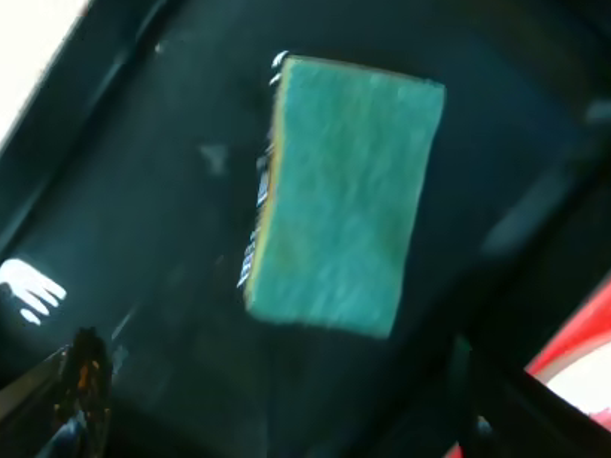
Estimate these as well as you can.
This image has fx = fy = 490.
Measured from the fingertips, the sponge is 77 millimeters away.
